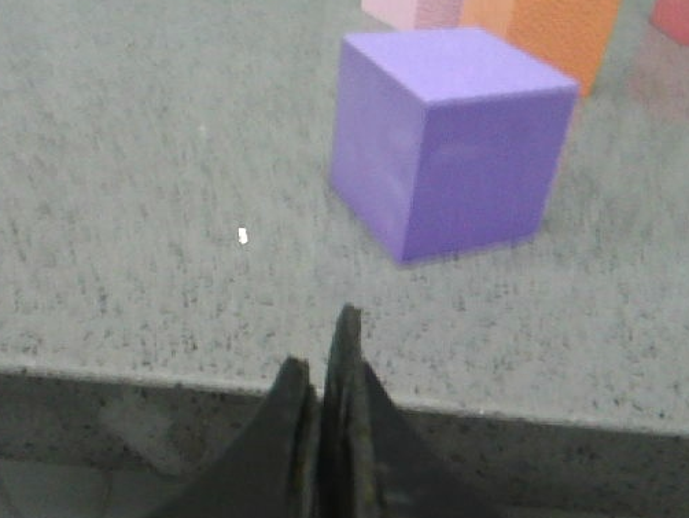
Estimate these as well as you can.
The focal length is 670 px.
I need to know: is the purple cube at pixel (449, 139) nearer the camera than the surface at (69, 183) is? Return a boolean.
True
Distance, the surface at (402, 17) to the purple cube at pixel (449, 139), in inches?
10.6 inches
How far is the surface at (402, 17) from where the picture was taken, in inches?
17.7 inches
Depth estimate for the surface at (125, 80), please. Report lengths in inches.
13.4 inches
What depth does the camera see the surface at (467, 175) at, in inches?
8.7 inches
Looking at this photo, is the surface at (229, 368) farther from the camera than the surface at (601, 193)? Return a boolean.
False
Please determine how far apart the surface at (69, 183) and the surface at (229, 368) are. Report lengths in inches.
4.6 inches
